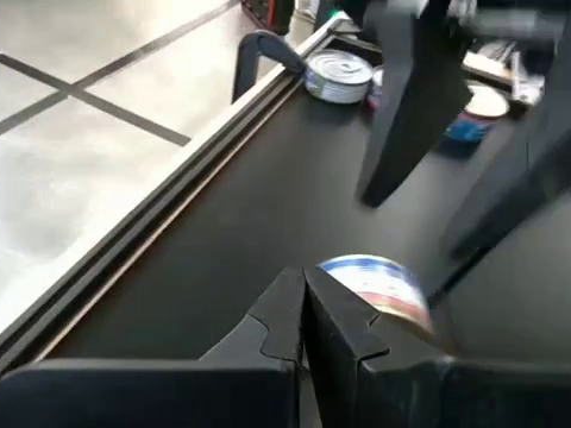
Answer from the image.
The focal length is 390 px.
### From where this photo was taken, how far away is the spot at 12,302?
24.8cm

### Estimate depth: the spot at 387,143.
14.3cm

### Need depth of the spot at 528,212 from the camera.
11.3cm

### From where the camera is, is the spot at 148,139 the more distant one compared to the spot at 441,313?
Yes

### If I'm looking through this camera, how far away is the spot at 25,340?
23.1cm

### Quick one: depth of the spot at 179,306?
27.5cm

